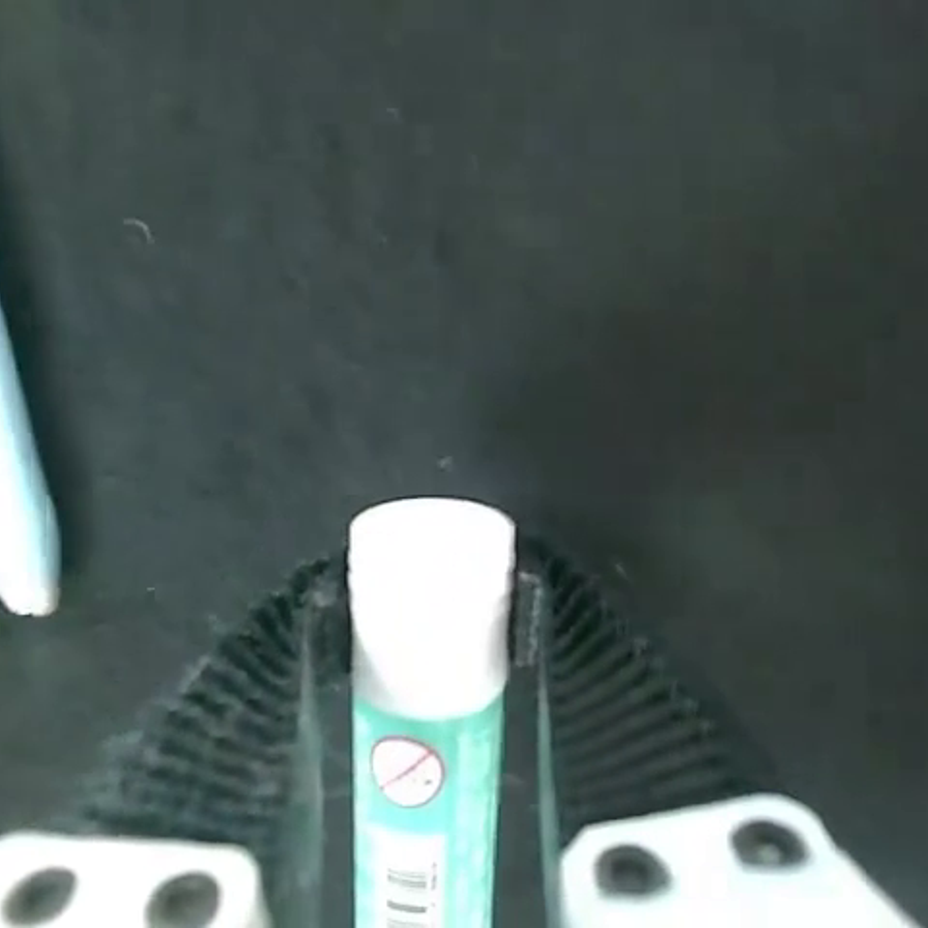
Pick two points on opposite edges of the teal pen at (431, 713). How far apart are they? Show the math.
Actual size ~ 2.1 cm
Edge pixels: (354, 713), (503, 713)
Size in the image = 503 - 354 = 149 px
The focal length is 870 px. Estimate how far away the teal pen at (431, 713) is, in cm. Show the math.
Depth = focal length * actual size / size in the image = 870 * 2.1 / 149 = 12.3 cm
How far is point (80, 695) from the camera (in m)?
0.166
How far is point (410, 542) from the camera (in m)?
0.122
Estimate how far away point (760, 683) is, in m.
0.169
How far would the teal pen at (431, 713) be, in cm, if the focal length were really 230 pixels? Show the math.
Depth = focal length * actual size / size in the image = 230 * 2.1 / 149 = 3.2 cm
